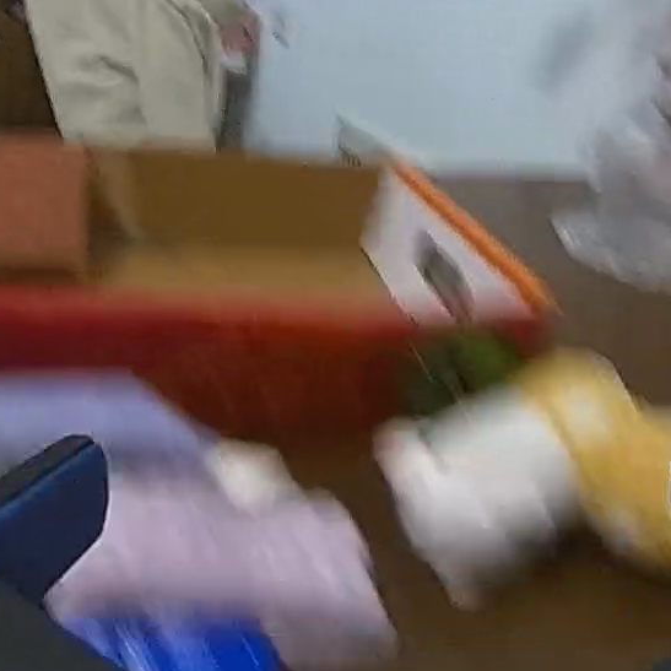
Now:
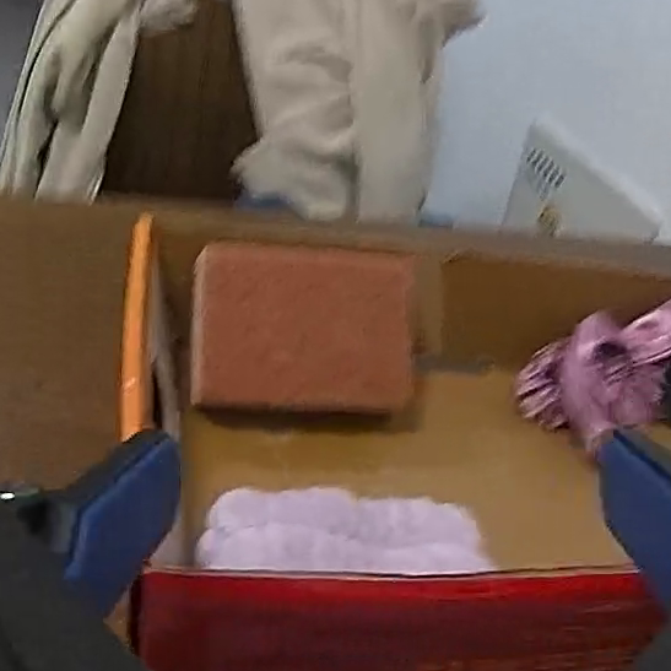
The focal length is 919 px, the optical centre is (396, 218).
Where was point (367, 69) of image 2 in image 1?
[152, 69]
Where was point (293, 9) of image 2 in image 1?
[80, 21]
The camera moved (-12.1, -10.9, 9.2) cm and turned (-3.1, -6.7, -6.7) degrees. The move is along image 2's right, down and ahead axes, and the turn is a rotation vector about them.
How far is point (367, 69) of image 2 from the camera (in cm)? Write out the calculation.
Match in image 1: (152, 69)
Lens distortion: too large to triangulate
Depth by eye ≈ 111.1 cm
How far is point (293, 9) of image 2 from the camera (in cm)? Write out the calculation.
Match in image 1: (80, 21)
Lens distortion: too large to triangulate
Depth by eye ≈ 108.7 cm
